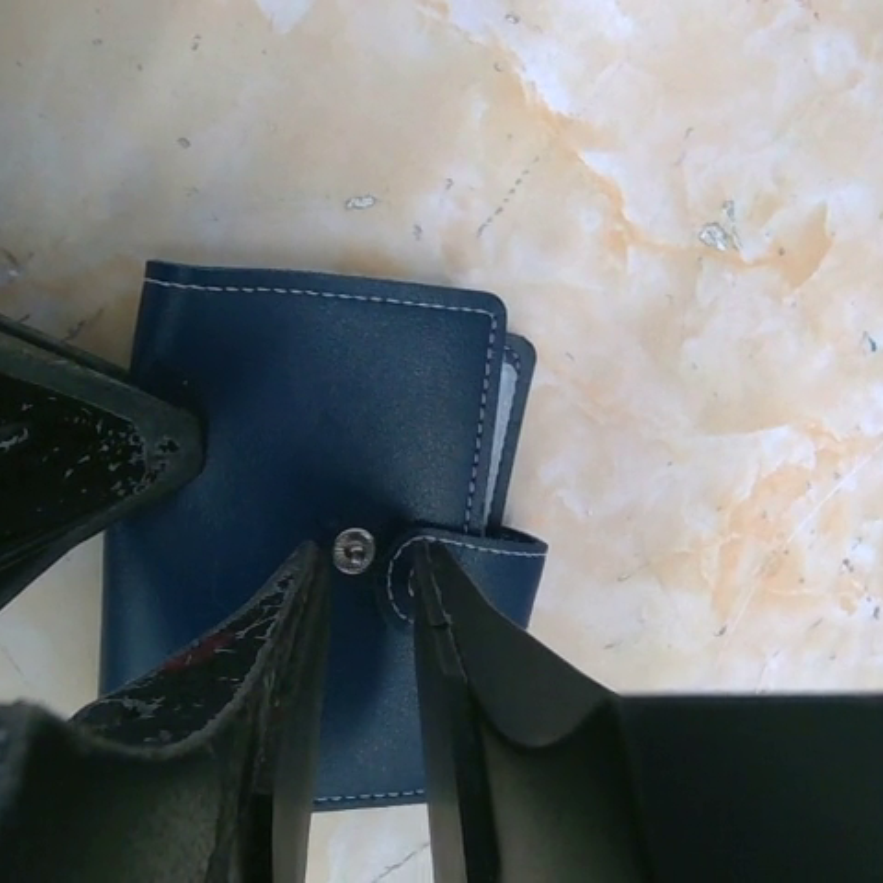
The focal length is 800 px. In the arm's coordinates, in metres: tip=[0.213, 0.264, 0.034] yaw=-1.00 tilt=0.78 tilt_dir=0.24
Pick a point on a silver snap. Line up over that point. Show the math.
Silver snap: at (354, 545)
Spot straight below the gripper: (365, 549)
Gap right in the image ≈ -0.002 m
Gap up in the image ≈ 0.001 m
Image right, in the arm's axes = (cos(yaw), sin(yaw)) = (cos(-1.00), sin(-1.00)) = (0.540, -0.841)
Image up, in the arm's axes = (-sin(yaw), cos(yaw)) = (0.841, 0.540)
Move = gap right × image right + gap up × image up = -0.002 × (0.540, -0.841) + 0.001 × (0.841, 0.540) = (0.000, 0.002) m
Target = tip + move = (0.213, 0.264) + (0.000, 0.002) = (0.213, 0.266) m
Length of the move = √(0.000² + 0.002²) = 0.002 m
Lined up before moving (within 0.02 m)? 0.002 < 0.02, so yes
